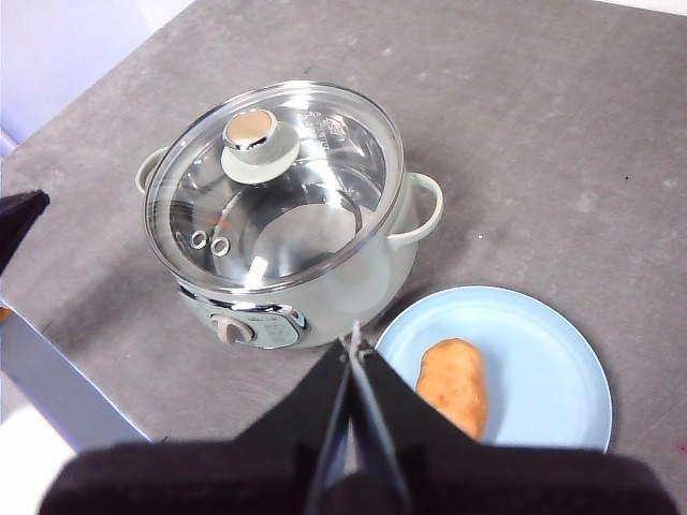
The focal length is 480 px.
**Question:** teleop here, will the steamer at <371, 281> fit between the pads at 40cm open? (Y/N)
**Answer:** Y

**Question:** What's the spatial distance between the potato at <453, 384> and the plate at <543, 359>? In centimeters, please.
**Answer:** Somewhere around 10cm.

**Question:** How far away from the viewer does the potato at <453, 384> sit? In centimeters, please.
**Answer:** I'd say 39cm.

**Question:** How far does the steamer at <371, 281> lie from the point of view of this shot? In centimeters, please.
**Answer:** I'd say 43cm.

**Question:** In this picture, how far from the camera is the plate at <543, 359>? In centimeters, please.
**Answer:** Estimated at 43cm.

